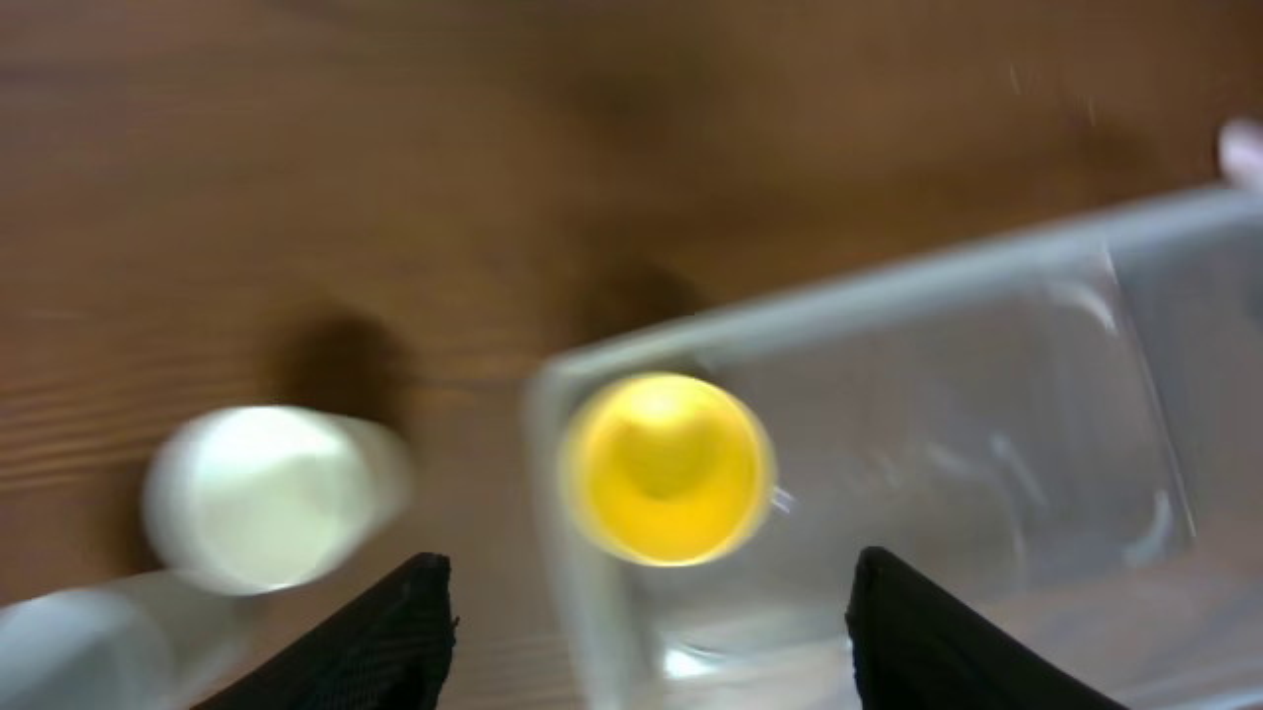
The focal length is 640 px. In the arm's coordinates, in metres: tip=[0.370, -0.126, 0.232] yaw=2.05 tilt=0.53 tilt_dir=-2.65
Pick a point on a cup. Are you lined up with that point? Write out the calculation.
Cup: pixel (279, 480)
Going straight down, the gripper lands at: (636, 452)
Error right in the image ≈ -0.150 m
Error up in the image ≈ -0.008 m
Image right, in the arm's axes = (cos(yaw), sin(yaw)) = (cos(2.05), sin(2.05)) = (-0.461, 0.887)
Image up, in the arm's axes = (-sin(yaw), cos(yaw)) = (-0.887, -0.461)
Move = error right × image right + error up × image up = -0.150 × (-0.461, 0.887) + (-0.008) × (-0.887, -0.461) = (0.076, -0.129) m
Goal = tip + move = (0.370, -0.126) + (0.076, -0.129) = (0.446, -0.255) m
Distance to move = √(0.076² + (-0.129)²) = 0.150 m
Lined up (within 0.02 m)? 0.150 ≥ 0.02, so no
